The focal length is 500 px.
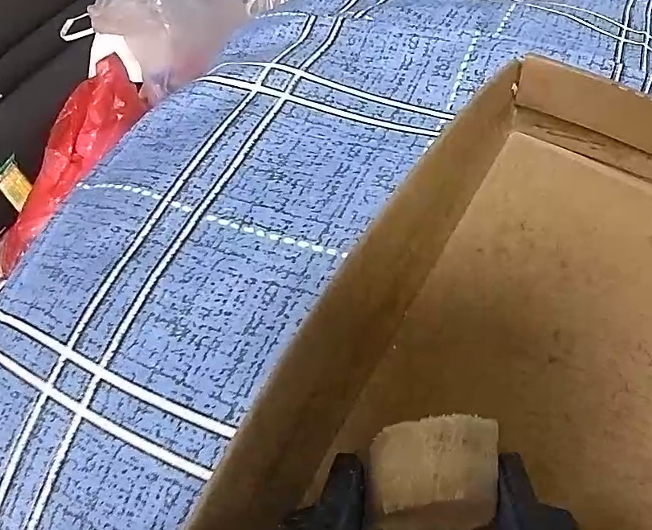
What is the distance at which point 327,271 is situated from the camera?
169 mm

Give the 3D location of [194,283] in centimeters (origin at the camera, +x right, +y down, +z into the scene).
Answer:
(-4.7, 0.6, 17.3)

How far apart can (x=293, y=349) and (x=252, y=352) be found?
0.153 ft

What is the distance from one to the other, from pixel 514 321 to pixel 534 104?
0.306 ft

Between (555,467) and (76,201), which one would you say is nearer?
(555,467)

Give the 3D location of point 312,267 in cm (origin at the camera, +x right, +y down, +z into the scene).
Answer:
(-0.5, 0.1, 17.1)

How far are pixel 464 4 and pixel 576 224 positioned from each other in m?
0.17

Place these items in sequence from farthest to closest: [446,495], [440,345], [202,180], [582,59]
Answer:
[582,59]
[202,180]
[440,345]
[446,495]

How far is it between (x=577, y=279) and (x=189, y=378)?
0.435 feet

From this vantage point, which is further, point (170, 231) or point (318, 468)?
point (170, 231)

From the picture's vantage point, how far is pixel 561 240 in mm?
160

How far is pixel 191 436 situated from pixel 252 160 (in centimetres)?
11.3

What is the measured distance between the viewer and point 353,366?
13.4cm

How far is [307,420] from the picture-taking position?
122mm

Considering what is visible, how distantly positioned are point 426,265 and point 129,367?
0.344 feet

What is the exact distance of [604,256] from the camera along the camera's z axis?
0.15 m

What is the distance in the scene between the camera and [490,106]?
0.17m

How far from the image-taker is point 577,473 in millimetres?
114

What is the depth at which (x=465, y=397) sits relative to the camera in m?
0.13

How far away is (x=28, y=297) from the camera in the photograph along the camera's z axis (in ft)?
0.57

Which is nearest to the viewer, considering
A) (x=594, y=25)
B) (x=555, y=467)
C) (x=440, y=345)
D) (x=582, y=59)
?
(x=555, y=467)

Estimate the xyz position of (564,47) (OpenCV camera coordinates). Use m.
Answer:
(0.126, -0.128, 0.236)

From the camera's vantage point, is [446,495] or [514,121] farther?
[514,121]
